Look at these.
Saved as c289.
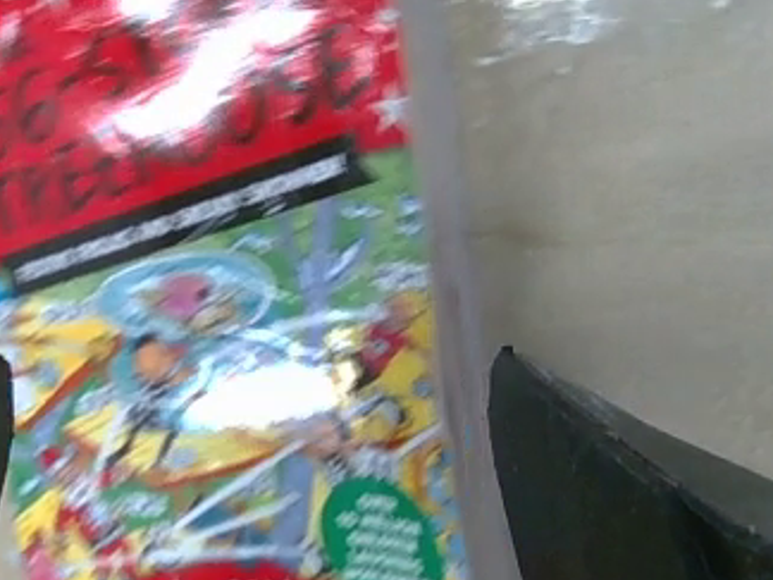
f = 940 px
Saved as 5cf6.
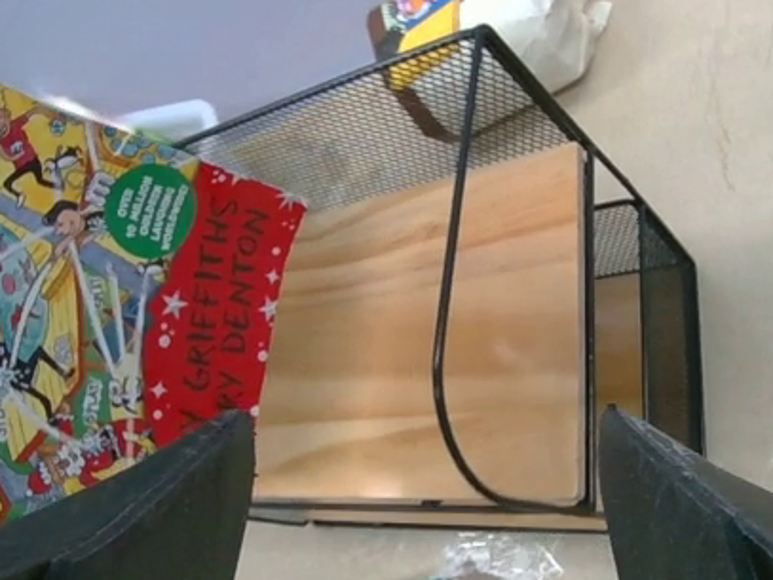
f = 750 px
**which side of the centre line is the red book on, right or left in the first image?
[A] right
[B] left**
B

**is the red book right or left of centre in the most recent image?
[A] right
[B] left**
B

